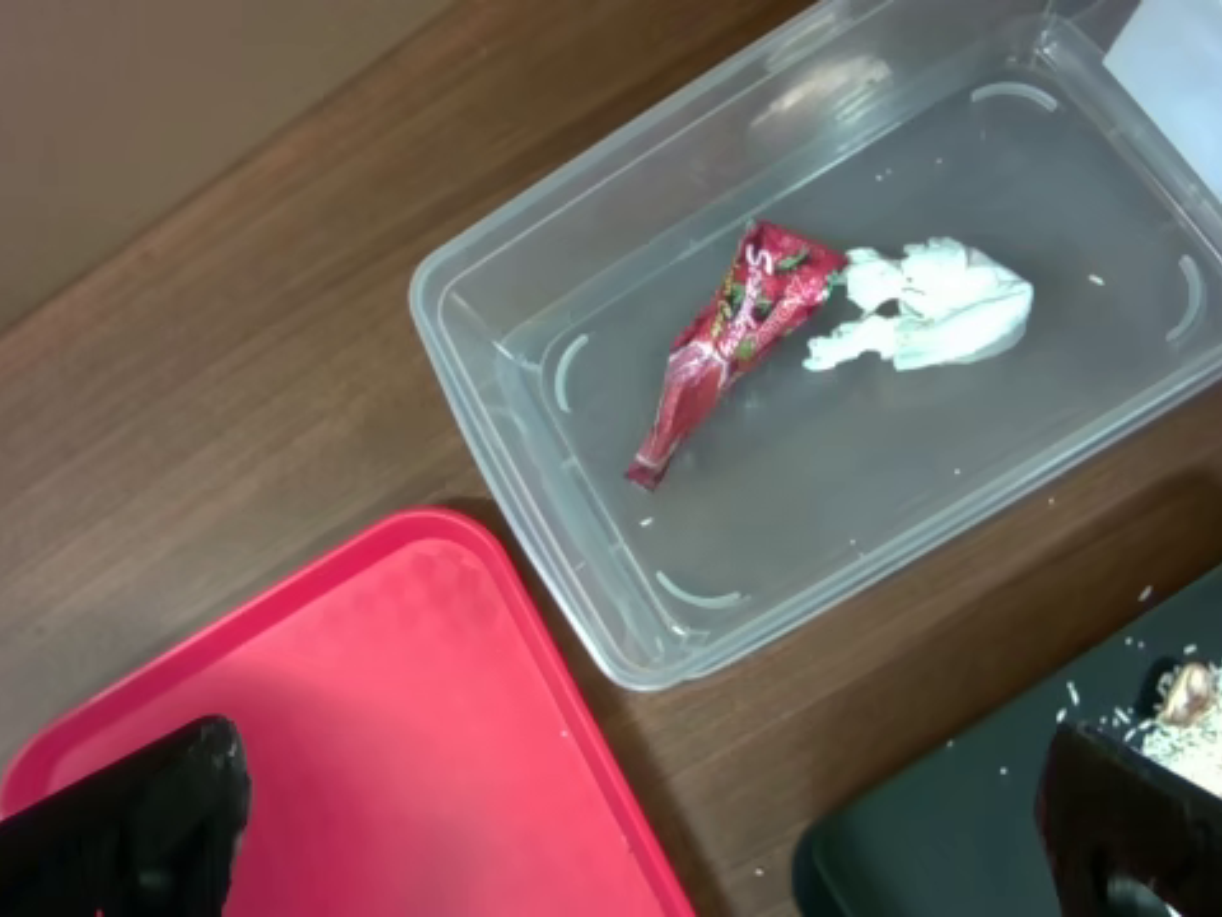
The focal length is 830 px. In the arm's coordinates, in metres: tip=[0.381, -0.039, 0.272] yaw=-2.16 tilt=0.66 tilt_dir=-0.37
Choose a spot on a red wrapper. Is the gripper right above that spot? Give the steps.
Red wrapper: at (770, 294)
Where the gripper would land: (748, 665)
Gap right in the picture: about 0.014 m
Gap up in the picture: about 0.163 m
Picture right, in the arm's axes = (cos(yaw), sin(yaw)) = (cos(-2.16), sin(-2.16)) = (-0.556, -0.831)
Picture up, in the arm's axes = (-sin(yaw), cos(yaw)) = (0.831, -0.556)
Move = gap right * picture right + gap up * picture up = 0.014 * (-0.556, -0.831) + 0.163 * (0.831, -0.556) = (0.128, -0.102) m
Goal = tip + move = (0.381, -0.039) + (0.128, -0.102) = (0.509, -0.141) m
Distance to move = sqrt(0.128^2 + (-0.102)^2) = 0.164 m
Lined up (within 0.02 m)? 0.164 >= 0.02, so no
